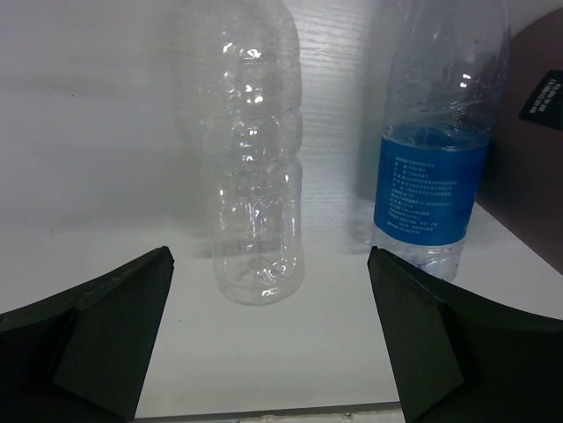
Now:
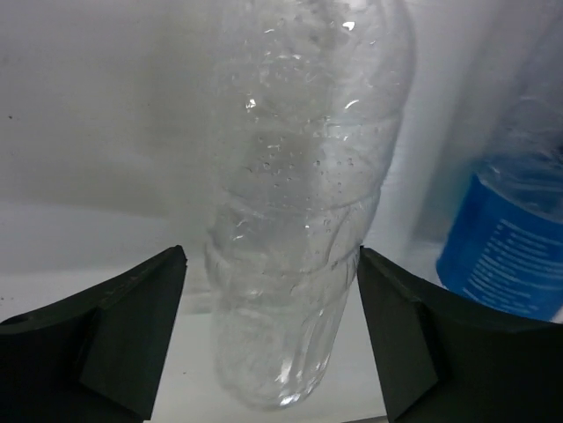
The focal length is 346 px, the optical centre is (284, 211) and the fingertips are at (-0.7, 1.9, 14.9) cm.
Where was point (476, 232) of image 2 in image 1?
[386, 174]
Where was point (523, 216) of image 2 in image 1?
[407, 150]
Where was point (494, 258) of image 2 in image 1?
[399, 189]
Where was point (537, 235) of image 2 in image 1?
[418, 162]
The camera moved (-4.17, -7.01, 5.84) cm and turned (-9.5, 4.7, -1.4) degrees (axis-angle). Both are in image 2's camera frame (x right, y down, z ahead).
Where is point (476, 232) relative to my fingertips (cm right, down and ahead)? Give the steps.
In image 1: (386, 174)
Lens distortion: small
Corrected for the turn = (386, 174) rotated by (9.5, -4.7, 1.4) degrees = (360, 118)
Parallax in x = 360 − 476 = -116 px
Pixels from centre = 360 − 284 = 76 px
Depth = (focal length × move right − pixels from centre × move ahead) / parallax = (346 × (-4.17) − 76 × 5.84) / (-116) = (-1442.82 − 443.84) / (-116) = -1886.66 / (-116) = 16.3 cm
Right of the camera = (x − centre x) × depth / focal length = (476 − 284) × 16.3 / 346 = 9.0 cm
Down from the camera = (y − centre y) × depth / focal length = (232 − 211) × 16.3 / 346 = 1.0 cm
From the fingertips = (right, down, depth) − fingertips = (9.0, 1.0, 16.3) − (-0.7, 1.9, 14.9) = (9.7, -0.9, 1.4) cm
Is that point where the fingertips would close? no
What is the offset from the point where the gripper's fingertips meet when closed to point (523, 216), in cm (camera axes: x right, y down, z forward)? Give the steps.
In image 1: (407, 150)
Lens distortion: small
Corrected for the turn = (407, 150) rotated by (9.5, -4.7, 1.4) degrees = (383, 94)
Parallax in x = 383 − 523 = -140 px
Pixels from centre = 383 − 284 = 99 px
Depth = (focal length × move right − pixels from centre × move ahead) / parallax = (346 × (-4.17) − 99 × 5.84) / (-140) = (-1442.82 − 578.16) / (-140) = -2020.98 / (-140) = 14.4 cm
Right of the camera ≈ 10.1 cm
Down from the camera ≈ 0.2 cm
From the fingertips = (right, down, depth) − fingertips = (10.1, 0.2, 14.4) − (-0.7, 1.9, 14.9) = (10.8, -1.7, -0.5) cm
Is that point where the fingertips would close? no
